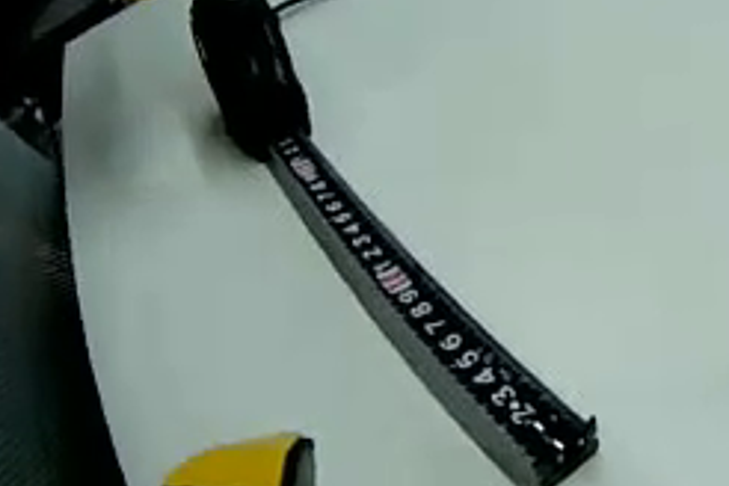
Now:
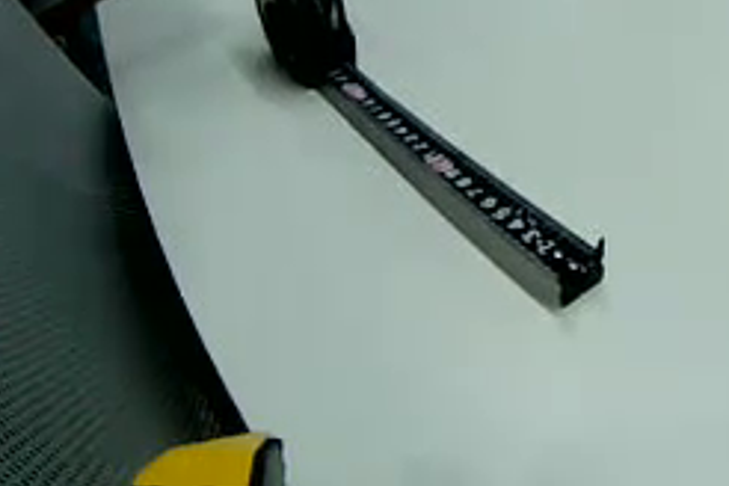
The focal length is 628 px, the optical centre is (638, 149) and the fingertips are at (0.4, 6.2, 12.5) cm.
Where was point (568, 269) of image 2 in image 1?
[550, 448]
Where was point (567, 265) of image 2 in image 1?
[549, 442]
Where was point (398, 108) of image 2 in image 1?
[350, 195]
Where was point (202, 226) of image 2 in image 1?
[134, 313]
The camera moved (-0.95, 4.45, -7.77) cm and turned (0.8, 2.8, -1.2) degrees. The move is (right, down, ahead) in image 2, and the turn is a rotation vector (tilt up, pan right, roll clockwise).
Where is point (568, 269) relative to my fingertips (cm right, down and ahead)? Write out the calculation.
Match in image 1: (550, 448)
Lens distortion: too large to triangulate
Depth ≈ 25.1 cm
Right of the camera = (x − centre x) × depth / focal length = (568 − 638) × 25.1 / 628 = -2.8 cm
Down from the camera = (y − centre y) × depth / focal length = (269 − 149) × 25.1 / 628 = 4.8 cm
From the fingertips = (right, down, depth) − fingertips = (-2.8, 4.8, 25.1) − (0.4, 6.2, 12.5) = (-3.2, -1.4, 12.6) cm
Between the fingers? no
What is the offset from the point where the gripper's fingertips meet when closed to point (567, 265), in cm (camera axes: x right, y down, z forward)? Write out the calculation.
Match in image 1: (549, 442)
Lens distortion: too large to triangulate
Depth ≈ 25.2 cm
Right of the camera = (x − centre x) × depth / focal length = (567 − 638) × 25.2 / 628 = -2.8 cm
Down from the camera = (y − centre y) × depth / focal length = (265 − 149) × 25.2 / 628 = 4.7 cm
From the fingertips = (right, down, depth) − fingertips = (-2.8, 4.7, 25.2) − (0.4, 6.2, 12.5) = (-3.2, -1.5, 12.7) cm
Between the fingers? no
